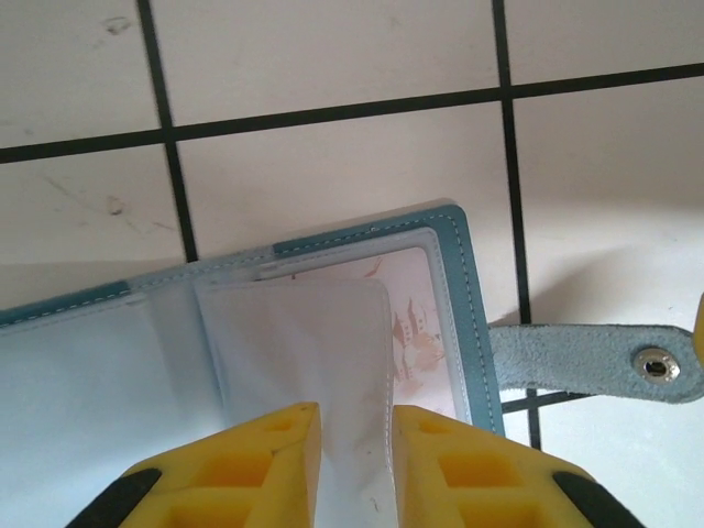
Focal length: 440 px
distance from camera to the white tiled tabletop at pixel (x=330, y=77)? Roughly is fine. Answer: 12 cm.
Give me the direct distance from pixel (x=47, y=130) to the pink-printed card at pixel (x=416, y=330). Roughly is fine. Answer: 12 cm.
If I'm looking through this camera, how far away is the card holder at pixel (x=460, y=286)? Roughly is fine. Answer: 13 cm.
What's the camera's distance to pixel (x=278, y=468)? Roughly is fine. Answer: 7 cm.
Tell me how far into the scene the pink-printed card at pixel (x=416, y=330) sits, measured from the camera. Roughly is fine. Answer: 13 cm.
